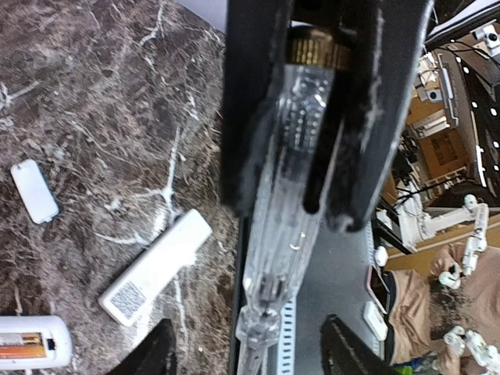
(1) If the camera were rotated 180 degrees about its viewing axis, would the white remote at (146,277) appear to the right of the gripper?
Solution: yes
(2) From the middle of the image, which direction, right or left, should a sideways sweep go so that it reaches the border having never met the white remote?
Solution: right
